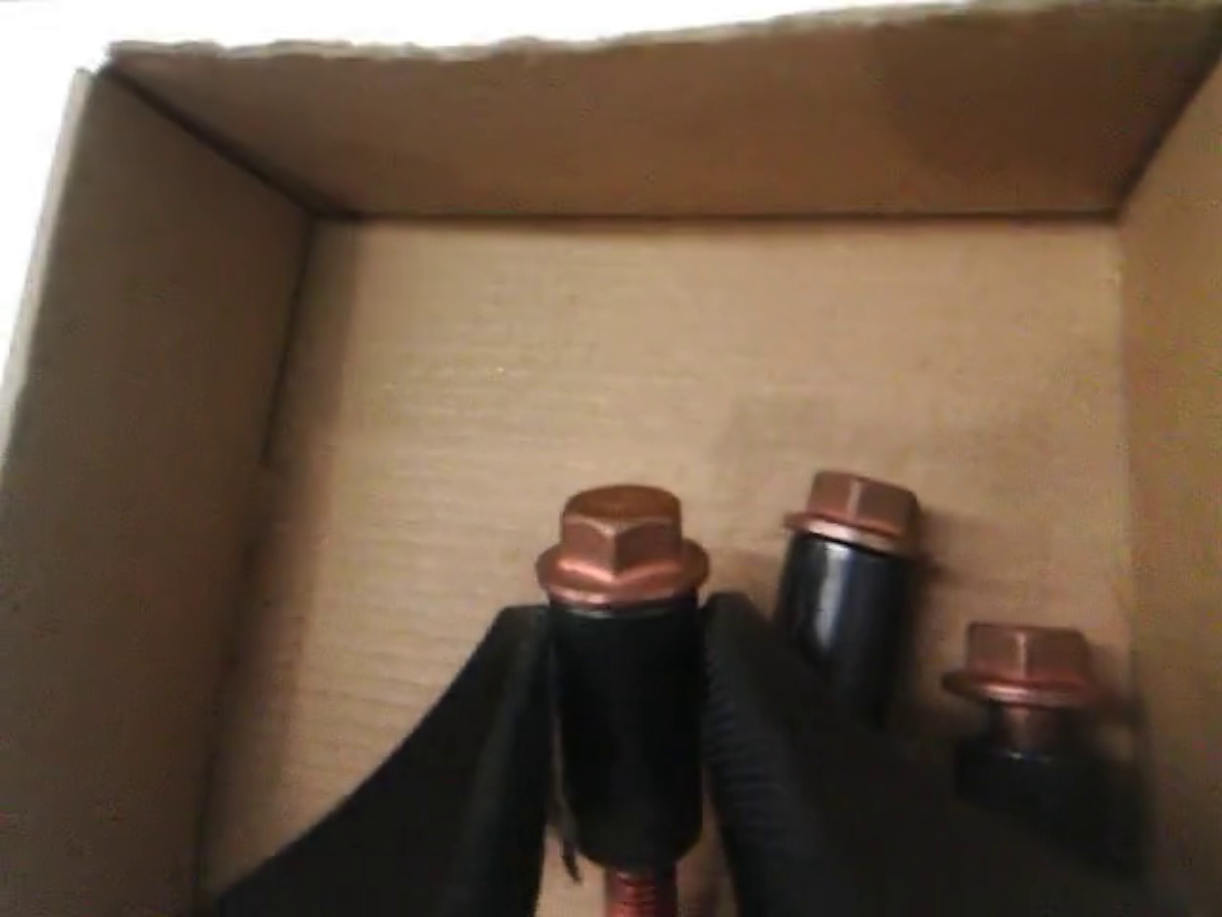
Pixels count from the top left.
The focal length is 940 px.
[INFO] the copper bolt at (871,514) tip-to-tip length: 0.6 inches.
